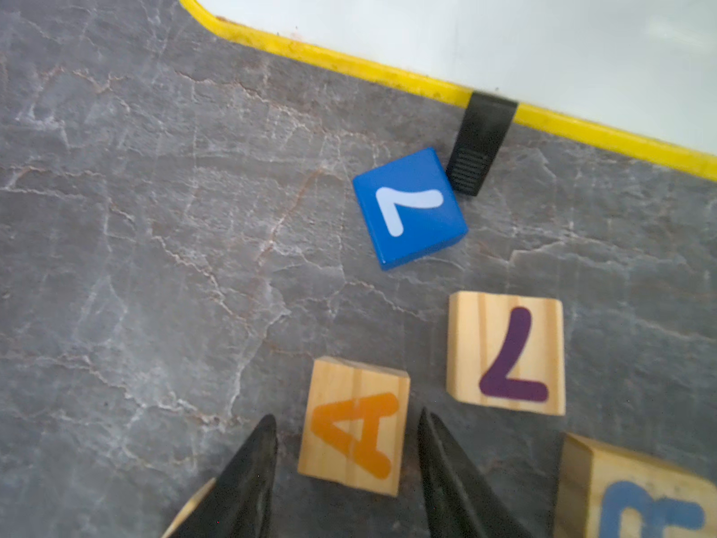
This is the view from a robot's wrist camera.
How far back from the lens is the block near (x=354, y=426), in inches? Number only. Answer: 3.4
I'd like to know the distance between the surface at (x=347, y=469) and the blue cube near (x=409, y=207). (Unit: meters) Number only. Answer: 0.074
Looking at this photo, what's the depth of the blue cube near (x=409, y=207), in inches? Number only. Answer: 3.8
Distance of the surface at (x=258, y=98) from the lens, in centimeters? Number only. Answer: 12.1
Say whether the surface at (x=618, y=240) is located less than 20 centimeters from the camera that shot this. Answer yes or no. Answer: yes
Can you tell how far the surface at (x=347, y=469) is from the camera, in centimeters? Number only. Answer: 8.4
